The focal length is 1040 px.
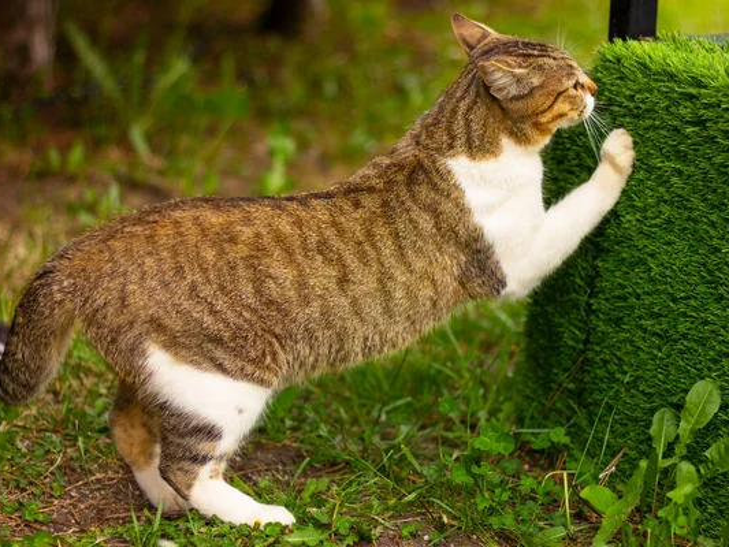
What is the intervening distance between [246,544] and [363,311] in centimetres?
80

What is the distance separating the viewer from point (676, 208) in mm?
3089

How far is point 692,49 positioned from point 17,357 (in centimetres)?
227

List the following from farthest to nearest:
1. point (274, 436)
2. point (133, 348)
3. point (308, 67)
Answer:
point (308, 67) → point (274, 436) → point (133, 348)

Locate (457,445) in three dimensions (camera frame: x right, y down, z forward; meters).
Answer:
(0.35, 0.64, 3.88)

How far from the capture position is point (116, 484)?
3.57 m

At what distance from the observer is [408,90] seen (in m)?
7.25

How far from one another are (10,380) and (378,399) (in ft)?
4.72

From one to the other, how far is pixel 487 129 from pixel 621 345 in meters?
0.82

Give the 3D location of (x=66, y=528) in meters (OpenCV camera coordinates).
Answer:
(-0.92, 0.79, 3.25)

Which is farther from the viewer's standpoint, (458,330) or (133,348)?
(458,330)

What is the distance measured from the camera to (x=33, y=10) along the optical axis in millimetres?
6540

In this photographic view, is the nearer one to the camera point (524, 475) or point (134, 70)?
point (524, 475)

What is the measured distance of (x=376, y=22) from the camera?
855 cm

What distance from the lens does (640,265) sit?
10.6ft

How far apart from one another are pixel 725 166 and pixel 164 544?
194 cm

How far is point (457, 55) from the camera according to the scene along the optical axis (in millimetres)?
7974

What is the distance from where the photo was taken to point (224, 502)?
3.15 metres

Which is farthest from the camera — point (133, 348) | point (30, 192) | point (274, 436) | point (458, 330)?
point (30, 192)

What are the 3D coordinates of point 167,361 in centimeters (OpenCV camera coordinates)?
(-58, 26, 306)

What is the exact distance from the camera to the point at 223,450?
10.3 feet

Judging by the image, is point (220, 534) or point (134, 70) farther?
point (134, 70)

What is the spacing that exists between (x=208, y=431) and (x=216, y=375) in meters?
0.17
